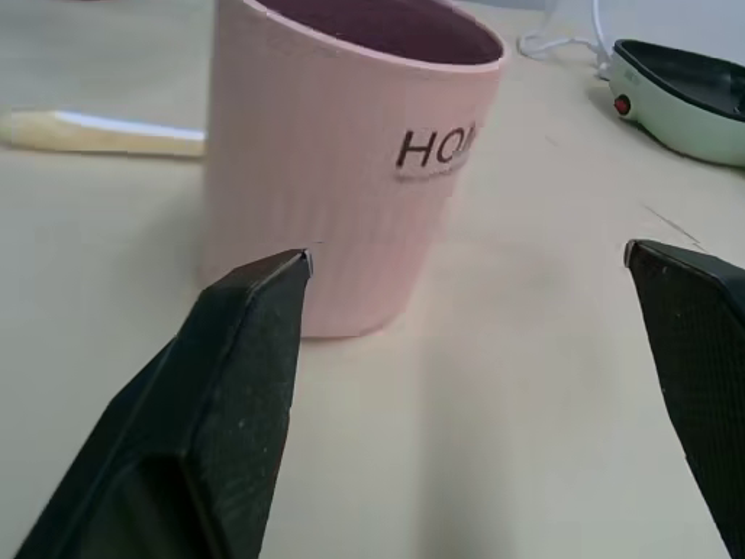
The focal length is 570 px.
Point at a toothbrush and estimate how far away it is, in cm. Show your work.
Location: (64, 132)
Endpoints: (95, 152), (97, 115)
Size in pixels = √((97 − 95)² + (152 − 115)²) = 37 px
Actual size ≈ 1.6 cm
Depth = focal length × actual size ÷ size in pixels = 570 × 1.6 ÷ 37 = 24.6 cm
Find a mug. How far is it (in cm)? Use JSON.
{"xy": [354, 81], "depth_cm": 13.5}
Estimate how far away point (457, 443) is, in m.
0.166
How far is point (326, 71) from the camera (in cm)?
13.4
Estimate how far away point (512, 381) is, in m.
0.193
